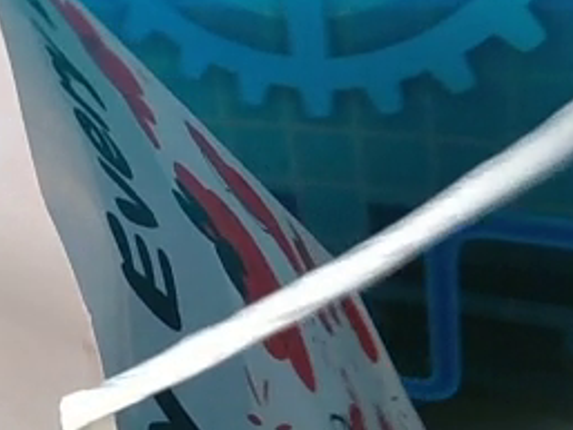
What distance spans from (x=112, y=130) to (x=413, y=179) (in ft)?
1.082

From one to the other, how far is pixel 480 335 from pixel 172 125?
364 mm

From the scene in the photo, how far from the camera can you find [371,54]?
16.78 inches

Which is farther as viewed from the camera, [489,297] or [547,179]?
[489,297]

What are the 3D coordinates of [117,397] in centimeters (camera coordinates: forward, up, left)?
(9.9, -2.1, 2.0)

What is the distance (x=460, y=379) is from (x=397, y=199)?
0.429 ft

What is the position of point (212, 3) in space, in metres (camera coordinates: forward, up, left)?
(0.441, 0.105, 0.037)

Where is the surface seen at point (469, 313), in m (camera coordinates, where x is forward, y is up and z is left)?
(0.499, -0.054, -0.098)

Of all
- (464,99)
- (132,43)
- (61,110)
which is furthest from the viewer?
(132,43)

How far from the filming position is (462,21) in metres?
0.399

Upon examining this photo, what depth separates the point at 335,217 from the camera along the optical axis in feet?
1.627

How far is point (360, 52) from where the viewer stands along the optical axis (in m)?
0.427

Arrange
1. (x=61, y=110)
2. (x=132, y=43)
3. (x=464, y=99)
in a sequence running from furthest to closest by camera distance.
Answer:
(x=132, y=43), (x=464, y=99), (x=61, y=110)

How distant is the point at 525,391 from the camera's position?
51.9 centimetres

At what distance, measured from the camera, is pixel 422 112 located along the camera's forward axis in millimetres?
435

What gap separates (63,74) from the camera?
14.0cm

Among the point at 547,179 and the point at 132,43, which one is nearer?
the point at 547,179

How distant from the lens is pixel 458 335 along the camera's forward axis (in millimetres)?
513

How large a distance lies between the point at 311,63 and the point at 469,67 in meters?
0.076

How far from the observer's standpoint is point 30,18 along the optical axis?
0.144m

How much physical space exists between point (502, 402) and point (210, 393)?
43.6 cm

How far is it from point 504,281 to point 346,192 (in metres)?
0.093
